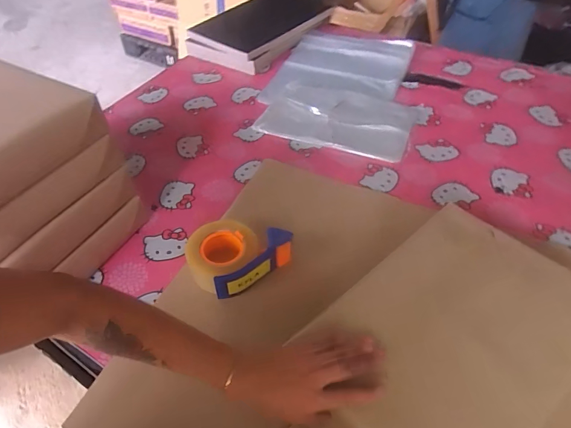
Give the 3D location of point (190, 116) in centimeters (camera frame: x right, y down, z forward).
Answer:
(-25.5, -25.4, 99.1)

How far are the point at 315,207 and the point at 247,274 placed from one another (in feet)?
0.639

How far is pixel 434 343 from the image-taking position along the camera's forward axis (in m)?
0.519

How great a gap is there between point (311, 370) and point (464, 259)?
0.284 metres

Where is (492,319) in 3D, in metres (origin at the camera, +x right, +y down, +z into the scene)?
(0.268, 0.142, 0.514)

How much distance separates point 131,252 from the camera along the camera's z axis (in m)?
0.661

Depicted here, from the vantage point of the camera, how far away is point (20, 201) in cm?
47.3

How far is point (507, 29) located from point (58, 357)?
214.9 cm

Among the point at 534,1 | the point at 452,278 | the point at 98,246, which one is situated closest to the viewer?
the point at 452,278

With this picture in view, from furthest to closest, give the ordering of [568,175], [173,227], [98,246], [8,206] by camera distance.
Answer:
[568,175]
[173,227]
[98,246]
[8,206]

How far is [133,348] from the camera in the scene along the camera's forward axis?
379mm

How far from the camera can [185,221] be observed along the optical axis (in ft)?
2.342

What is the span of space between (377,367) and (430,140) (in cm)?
61.9

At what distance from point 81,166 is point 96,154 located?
0.031 meters

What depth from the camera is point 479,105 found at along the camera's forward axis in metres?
1.023

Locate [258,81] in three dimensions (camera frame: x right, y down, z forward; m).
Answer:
(-0.087, -0.377, 1.126)

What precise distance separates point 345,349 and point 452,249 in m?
0.236

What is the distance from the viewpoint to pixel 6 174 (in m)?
0.442

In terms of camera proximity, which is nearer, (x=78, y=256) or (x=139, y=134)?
(x=78, y=256)

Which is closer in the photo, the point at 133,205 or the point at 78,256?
the point at 78,256

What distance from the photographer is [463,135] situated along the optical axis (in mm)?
933

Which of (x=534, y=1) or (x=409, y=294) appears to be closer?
(x=409, y=294)

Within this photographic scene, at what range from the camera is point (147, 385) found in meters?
0.493
